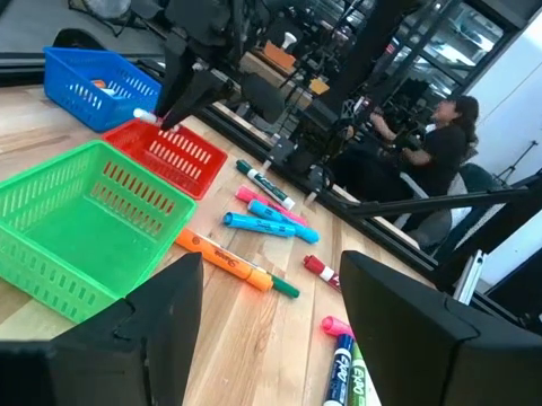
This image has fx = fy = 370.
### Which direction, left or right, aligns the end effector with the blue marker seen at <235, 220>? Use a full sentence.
In this image, the blue marker seen at <235, 220> sits on the gripper's left.

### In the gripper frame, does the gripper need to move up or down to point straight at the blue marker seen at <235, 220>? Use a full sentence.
In the gripper's frame, pointing straight at the blue marker seen at <235, 220> requires the gripper to move down.

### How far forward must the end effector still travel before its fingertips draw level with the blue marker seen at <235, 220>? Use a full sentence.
The approach-axis offset between the TCP and the blue marker seen at <235, 220> is 329 mm.

